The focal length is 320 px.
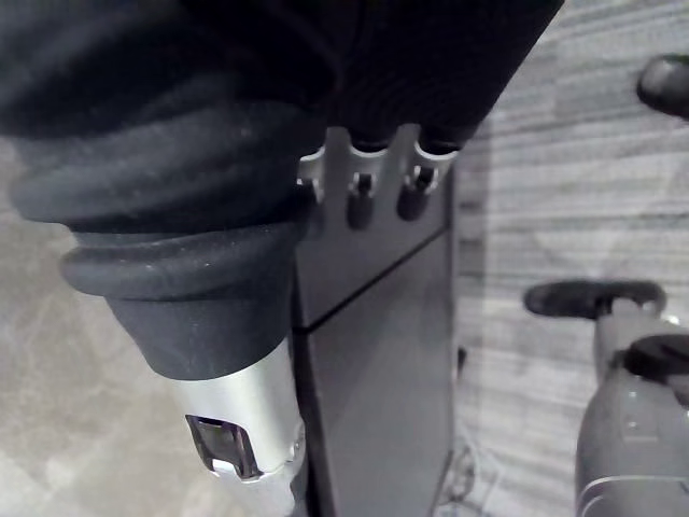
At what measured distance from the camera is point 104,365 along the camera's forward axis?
11.7 cm

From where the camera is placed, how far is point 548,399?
2.134 feet

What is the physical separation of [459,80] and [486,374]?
747 mm

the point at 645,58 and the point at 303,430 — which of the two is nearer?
the point at 303,430

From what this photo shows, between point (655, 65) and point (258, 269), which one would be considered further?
point (655, 65)

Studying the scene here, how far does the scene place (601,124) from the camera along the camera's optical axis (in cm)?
48.3

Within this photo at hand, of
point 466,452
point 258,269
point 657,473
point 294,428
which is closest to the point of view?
point 258,269

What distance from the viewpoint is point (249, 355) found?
0.226 feet

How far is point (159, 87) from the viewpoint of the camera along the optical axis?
0.135 feet

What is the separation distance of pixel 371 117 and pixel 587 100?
0.574 meters

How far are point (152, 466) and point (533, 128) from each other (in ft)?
2.106

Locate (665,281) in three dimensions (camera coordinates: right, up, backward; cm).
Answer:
(51.4, -1.5, -49.7)

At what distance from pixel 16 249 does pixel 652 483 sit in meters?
0.361

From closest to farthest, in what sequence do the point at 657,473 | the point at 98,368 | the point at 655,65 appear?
the point at 98,368
the point at 657,473
the point at 655,65

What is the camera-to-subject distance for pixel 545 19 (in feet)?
0.202

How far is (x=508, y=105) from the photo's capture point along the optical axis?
53.4 centimetres

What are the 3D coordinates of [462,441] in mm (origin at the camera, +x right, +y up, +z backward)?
(311, -413, -795)

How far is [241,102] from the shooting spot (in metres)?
0.048

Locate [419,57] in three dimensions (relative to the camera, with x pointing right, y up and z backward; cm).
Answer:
(1.8, 4.6, -6.9)

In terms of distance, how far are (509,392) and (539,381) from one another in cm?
6.8

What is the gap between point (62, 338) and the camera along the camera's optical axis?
0.106 metres

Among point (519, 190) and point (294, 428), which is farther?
point (519, 190)

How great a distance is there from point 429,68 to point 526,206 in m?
0.588
